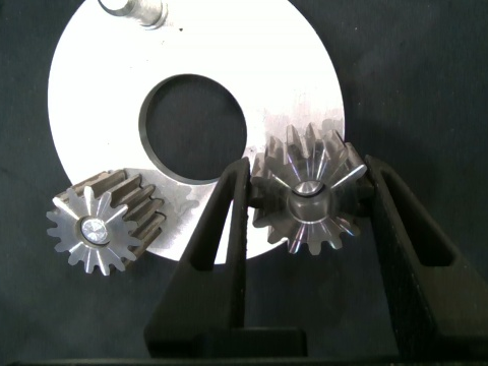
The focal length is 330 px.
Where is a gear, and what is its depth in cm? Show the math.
Pixel: (107, 219)
Opposite edges: (87, 180), (127, 263)
Span in the image = √((127 − 87)² + (263 − 180)²) = 92 px
True span ≈ 3.9 cm
Depth = focal length × true span / span in the image = 330 × 3.9 / 92 = 14.0 cm
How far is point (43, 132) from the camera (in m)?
0.162
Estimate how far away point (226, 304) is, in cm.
6.9
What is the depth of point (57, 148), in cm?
15.6
